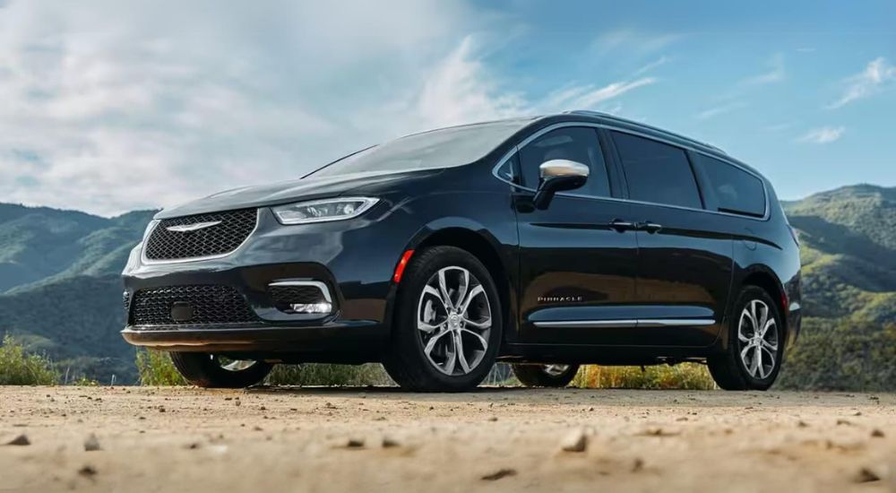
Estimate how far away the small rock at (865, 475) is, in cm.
242.0
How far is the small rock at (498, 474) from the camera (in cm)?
245.5
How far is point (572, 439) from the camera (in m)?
2.693
